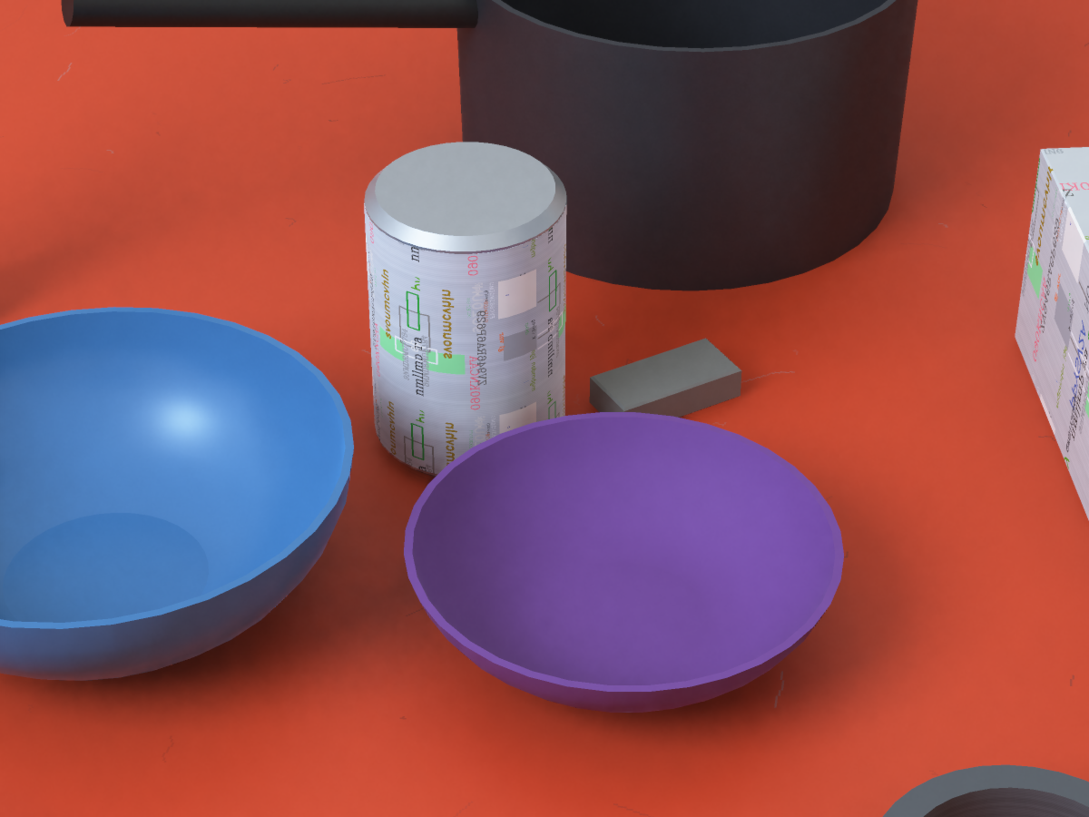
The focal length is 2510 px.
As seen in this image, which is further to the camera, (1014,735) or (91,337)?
(91,337)

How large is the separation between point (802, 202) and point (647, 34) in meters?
0.19

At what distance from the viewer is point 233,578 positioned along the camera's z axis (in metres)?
0.90

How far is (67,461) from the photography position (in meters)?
0.94

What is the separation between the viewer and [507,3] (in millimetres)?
1149

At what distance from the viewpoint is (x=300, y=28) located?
1.25 m

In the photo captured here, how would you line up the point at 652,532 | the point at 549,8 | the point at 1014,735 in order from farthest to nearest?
the point at 549,8, the point at 652,532, the point at 1014,735

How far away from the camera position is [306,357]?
1021 millimetres

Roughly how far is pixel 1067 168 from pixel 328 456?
307 mm

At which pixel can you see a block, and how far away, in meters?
(669,382), 0.983 meters

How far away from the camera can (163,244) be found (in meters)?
1.09

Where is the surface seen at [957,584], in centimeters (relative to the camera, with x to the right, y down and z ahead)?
(14.9, 6.3, 90.7)

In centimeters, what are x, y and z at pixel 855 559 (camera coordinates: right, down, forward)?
(11.4, 5.5, 91.8)

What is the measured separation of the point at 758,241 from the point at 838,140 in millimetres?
53

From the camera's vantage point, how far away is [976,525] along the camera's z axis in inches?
36.77

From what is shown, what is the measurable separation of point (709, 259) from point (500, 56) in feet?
0.40

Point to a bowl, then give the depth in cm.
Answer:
[623, 559], 91.1 cm

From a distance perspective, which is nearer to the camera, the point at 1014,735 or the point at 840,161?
the point at 1014,735

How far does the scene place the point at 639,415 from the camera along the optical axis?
36.39 inches
